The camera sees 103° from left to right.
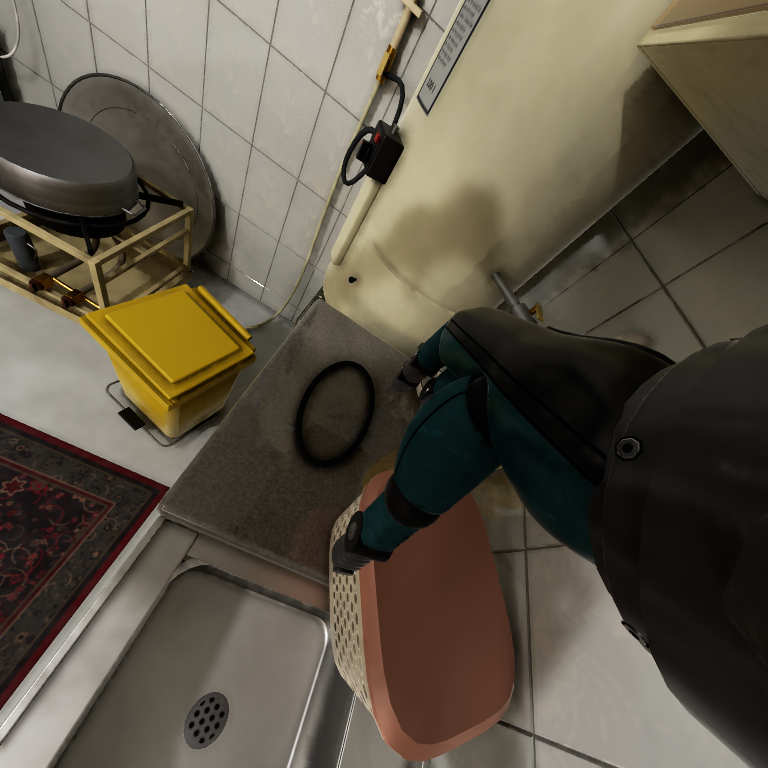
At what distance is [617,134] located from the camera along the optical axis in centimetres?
50.7

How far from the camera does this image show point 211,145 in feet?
3.954

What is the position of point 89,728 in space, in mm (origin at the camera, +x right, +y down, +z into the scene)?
(-394, 460, 408)

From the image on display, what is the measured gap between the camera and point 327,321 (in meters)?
0.749

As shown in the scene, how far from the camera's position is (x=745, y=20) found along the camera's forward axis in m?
0.226

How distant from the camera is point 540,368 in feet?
0.229

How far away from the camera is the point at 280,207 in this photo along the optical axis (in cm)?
130.9

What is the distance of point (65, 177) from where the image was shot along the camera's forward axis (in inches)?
34.37

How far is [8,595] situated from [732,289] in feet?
5.538

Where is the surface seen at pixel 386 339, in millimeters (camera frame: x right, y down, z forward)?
(8, -135, 927)

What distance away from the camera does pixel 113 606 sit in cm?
36.9

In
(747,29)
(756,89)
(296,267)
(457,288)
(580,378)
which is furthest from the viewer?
(296,267)

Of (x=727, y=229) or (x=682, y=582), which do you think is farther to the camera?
(x=727, y=229)

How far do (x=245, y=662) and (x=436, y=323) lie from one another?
32.30 inches

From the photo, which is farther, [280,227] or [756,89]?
[280,227]

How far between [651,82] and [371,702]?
88.7 centimetres

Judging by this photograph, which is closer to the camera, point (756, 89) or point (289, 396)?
point (756, 89)

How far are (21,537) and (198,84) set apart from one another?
1.558m

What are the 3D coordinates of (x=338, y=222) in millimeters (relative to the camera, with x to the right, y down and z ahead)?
(-192, -682, 1289)

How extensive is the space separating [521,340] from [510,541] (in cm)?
53.1

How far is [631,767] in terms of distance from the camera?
0.897 ft

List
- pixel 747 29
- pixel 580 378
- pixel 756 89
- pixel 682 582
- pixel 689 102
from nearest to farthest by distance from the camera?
pixel 682 582 < pixel 580 378 < pixel 747 29 < pixel 756 89 < pixel 689 102

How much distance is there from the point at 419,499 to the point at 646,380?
6.9 cm
